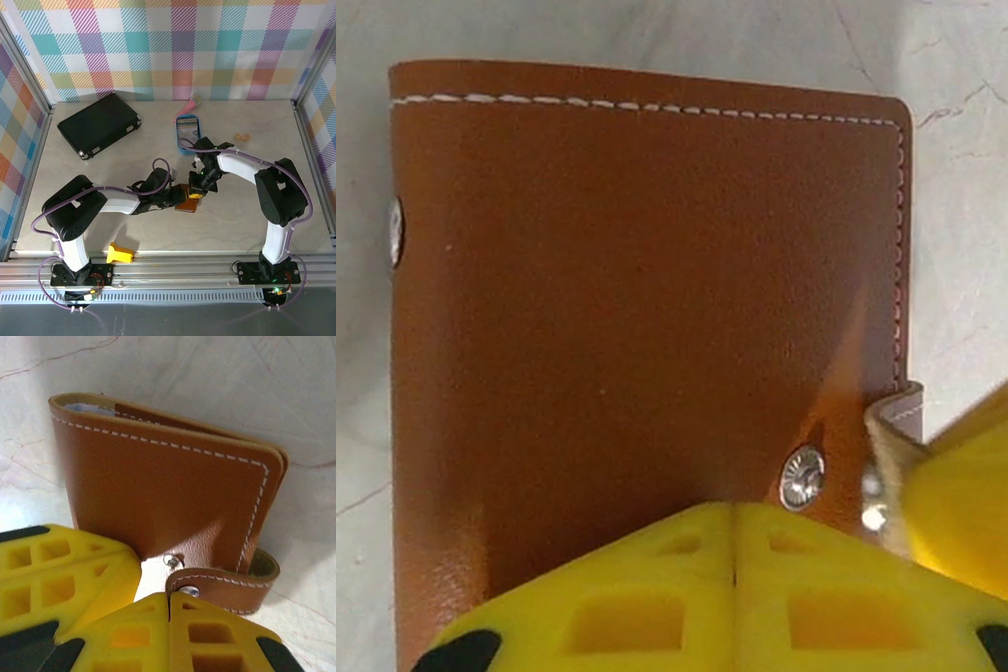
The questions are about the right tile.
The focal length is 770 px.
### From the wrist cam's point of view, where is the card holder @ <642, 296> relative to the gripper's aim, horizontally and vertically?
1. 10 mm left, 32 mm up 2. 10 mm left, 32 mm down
1. 10 mm left, 32 mm up

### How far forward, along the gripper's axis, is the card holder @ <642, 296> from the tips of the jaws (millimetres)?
5 mm

